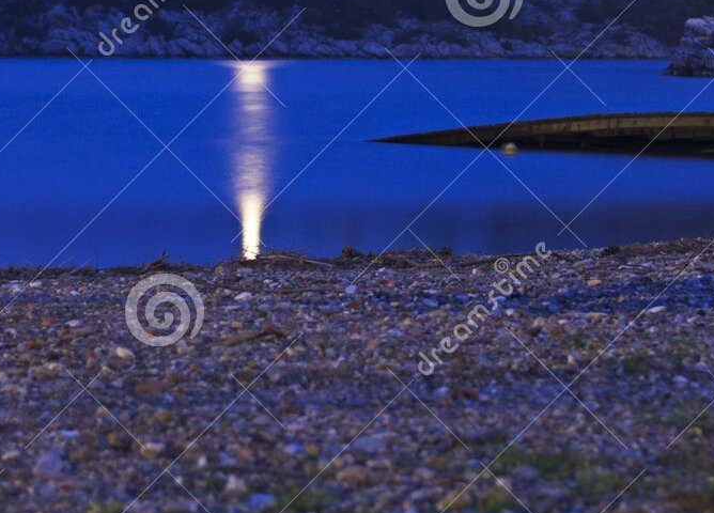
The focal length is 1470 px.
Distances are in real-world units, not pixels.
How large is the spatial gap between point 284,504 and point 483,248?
10.7 metres

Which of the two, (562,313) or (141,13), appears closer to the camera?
(562,313)

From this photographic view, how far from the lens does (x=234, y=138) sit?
99.1 ft

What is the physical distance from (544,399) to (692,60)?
48.8m

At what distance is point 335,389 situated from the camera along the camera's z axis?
4320 mm

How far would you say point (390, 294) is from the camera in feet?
20.2

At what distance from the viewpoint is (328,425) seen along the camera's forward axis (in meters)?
3.93

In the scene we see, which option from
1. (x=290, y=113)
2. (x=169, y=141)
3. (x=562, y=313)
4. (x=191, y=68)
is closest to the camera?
(x=562, y=313)

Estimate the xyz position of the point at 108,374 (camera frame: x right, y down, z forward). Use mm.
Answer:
(-753, 356, 4444)

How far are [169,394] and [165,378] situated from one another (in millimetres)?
188

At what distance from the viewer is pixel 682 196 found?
61.1ft

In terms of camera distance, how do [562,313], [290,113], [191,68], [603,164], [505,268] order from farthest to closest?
[191,68] > [290,113] > [603,164] > [505,268] > [562,313]

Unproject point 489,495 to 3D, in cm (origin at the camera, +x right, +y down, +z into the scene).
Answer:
(30, 54, 335)

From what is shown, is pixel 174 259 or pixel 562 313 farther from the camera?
pixel 174 259

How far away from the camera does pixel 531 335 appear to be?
5.13m

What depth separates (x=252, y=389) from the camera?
4.32m

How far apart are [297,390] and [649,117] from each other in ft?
64.5

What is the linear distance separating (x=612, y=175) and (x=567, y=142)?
11.3 ft

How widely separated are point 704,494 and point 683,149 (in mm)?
20508

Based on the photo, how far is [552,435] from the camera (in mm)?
3858

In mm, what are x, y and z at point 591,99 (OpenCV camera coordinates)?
(6868, -4593, 42880)

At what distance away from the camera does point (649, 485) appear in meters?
3.43

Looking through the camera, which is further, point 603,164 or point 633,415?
point 603,164
